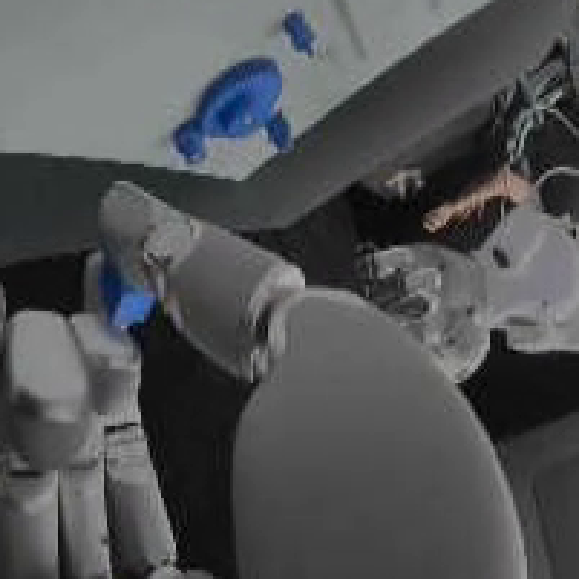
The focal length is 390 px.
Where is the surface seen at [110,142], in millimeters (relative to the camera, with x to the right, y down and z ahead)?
(-106, -77, 219)

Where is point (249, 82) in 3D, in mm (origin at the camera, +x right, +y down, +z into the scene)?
(-20, -101, 227)

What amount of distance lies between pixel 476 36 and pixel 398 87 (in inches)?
4.01

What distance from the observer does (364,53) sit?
287 millimetres

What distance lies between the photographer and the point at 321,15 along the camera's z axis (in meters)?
0.225

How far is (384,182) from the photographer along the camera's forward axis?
2.048 metres

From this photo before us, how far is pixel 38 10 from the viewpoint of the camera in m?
0.111

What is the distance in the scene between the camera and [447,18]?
1.003 ft

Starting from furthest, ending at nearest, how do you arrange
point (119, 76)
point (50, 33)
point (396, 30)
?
point (396, 30)
point (119, 76)
point (50, 33)

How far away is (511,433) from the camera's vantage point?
2719 millimetres

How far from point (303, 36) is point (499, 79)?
56.5 centimetres

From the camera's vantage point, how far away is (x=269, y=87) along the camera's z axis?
242 mm

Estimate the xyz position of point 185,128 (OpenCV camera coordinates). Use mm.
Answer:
(-65, -88, 247)

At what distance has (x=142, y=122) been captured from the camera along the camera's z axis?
0.222 m

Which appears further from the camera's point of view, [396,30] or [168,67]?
[396,30]

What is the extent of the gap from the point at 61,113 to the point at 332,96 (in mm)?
247

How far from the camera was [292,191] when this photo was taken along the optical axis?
2.086 feet

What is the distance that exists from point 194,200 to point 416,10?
0.874 feet

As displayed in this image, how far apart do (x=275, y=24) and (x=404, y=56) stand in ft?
0.603

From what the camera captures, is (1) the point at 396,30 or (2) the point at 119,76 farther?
(1) the point at 396,30

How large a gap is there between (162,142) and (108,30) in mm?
116

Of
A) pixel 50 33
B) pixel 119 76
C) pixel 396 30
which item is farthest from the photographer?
pixel 396 30

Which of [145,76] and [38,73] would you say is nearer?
[38,73]
